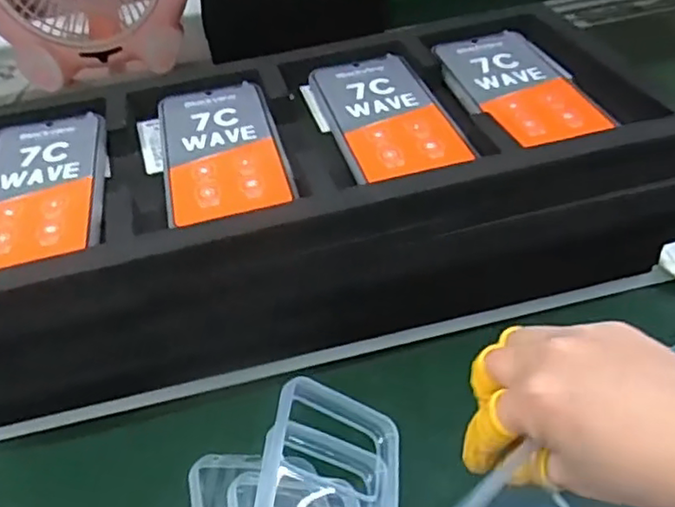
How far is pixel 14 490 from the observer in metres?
0.404

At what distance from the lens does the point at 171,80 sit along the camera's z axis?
49.2cm

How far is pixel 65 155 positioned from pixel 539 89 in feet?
1.088

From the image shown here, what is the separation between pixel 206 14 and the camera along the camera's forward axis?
2.544 feet

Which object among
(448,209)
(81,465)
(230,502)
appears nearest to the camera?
(230,502)

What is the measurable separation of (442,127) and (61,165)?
0.256 m

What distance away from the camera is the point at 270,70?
48.6 centimetres

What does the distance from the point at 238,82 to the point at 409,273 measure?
0.207m

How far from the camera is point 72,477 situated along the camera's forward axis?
40.6cm

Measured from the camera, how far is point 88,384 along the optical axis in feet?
1.296

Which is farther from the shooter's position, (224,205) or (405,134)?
(405,134)

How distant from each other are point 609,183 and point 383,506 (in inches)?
9.16

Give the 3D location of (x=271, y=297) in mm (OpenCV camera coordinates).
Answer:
(-40, 27, 387)

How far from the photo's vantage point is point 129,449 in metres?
0.406

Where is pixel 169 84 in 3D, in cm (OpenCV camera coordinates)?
(-12.9, -12.9, 49.0)

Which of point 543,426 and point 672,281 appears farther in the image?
point 672,281

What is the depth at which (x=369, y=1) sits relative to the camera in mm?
770

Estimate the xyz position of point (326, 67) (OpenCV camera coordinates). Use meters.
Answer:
(-0.008, -0.144, 0.494)

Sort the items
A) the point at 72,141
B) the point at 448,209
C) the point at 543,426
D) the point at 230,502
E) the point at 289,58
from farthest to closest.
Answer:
the point at 289,58 → the point at 72,141 → the point at 448,209 → the point at 230,502 → the point at 543,426

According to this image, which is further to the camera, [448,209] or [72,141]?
[72,141]

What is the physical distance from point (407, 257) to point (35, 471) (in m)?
0.276

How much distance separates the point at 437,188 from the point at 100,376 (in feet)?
0.769

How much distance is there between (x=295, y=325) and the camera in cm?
41.1
